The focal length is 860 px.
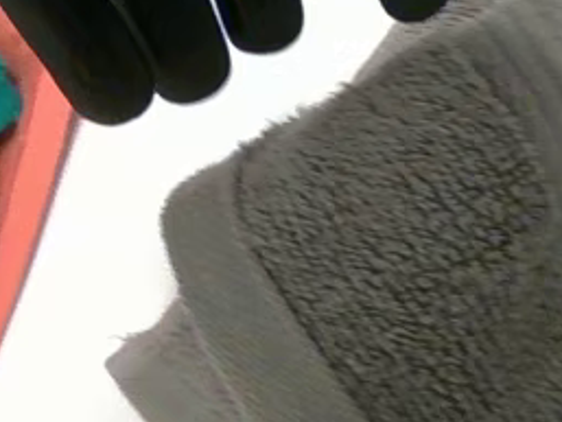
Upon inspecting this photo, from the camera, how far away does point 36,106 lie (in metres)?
0.339

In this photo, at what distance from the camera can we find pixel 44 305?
291 mm

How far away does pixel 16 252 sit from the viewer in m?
0.310

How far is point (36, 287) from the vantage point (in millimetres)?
297

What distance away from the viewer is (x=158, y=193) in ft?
0.976

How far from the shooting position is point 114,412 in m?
0.258
